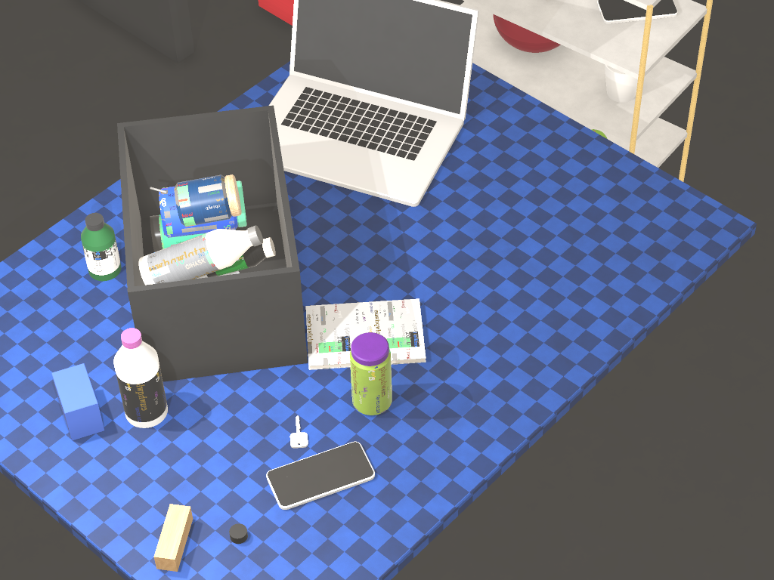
how about point 186,147, is it farther than 160 centimetres from the camera yes
What's the z-distance of the jar at 207,200 from the camera? (in centimetres) Leave out the unit. 263
What is the distance between the camera and the laptop at 375,92? (in centimetres) Leave out the unit. 306
Okay, how far behind the bottle at 140,381 does point 422,66 sit? (in centimetres) Leave out the unit. 51
